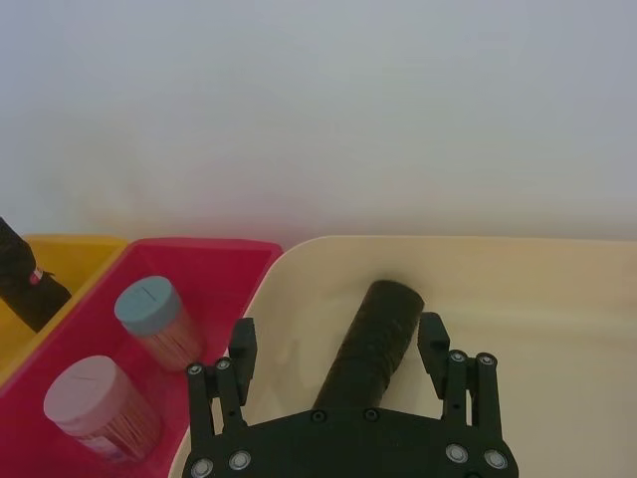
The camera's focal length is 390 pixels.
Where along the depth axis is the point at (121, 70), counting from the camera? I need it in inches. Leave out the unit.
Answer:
14.2
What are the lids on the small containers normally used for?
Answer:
They close the containers so that the contents stay inside.
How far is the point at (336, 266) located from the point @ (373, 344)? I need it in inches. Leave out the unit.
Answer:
3.6
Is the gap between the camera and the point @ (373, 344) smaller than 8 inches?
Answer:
No
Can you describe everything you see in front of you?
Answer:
My dark two-fingered gripper is reaching over a cream-coloured bin that holds a dark, roughly cylindrical object. To the left are a red bin with two lidded containers, one with a blue lid and one with a pink lid, and a yellow bin with a dark object at its edge. A plain pale wall fills the background.
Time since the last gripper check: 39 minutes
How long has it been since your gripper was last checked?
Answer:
It has been 39 minutes since the last gripper check.
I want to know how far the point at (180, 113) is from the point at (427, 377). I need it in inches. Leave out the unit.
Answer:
12.9
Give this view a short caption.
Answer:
A robot gripper hovers over a row of colourful bins holding a few objects.
